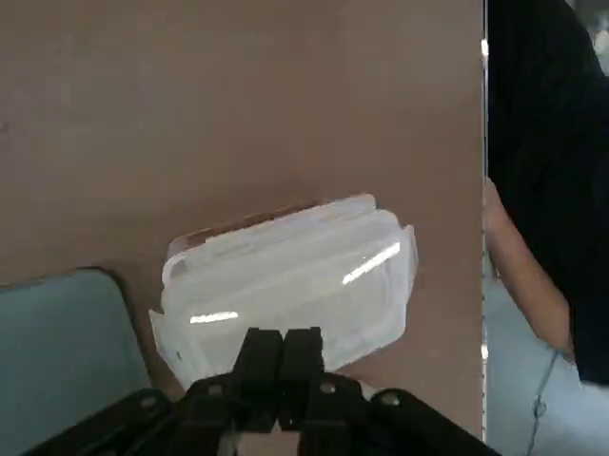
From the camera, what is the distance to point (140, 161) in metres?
0.384

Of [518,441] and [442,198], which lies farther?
[518,441]

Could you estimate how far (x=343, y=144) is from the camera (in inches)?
18.35

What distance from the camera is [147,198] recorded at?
393mm

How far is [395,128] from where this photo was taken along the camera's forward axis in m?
0.489

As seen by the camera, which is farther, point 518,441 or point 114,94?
point 518,441

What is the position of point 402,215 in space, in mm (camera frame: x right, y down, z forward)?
(133, -24, 519)

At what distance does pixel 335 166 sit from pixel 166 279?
0.253 metres

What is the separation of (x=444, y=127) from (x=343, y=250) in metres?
0.300

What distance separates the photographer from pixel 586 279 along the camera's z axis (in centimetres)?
67.0

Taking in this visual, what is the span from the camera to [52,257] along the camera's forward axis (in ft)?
1.216

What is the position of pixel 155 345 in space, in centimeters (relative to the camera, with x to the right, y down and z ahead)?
(-17.6, 13.2, 42.5)

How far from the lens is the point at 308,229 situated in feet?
1.077

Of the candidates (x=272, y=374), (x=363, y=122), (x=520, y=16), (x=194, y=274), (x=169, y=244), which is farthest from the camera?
(x=520, y=16)

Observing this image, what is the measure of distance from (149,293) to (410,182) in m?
0.365

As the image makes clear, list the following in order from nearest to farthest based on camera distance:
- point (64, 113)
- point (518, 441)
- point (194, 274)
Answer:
point (194, 274), point (64, 113), point (518, 441)

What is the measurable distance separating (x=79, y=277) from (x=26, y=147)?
0.443 ft

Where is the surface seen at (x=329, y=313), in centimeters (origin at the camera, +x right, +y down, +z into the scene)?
(2.0, 7.3, 32.8)

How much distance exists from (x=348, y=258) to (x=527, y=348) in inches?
69.67

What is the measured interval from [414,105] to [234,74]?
24.2cm

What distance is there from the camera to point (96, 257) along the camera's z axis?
1.266ft

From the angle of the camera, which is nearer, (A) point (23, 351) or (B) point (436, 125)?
(A) point (23, 351)

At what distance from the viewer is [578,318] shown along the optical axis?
0.688 m
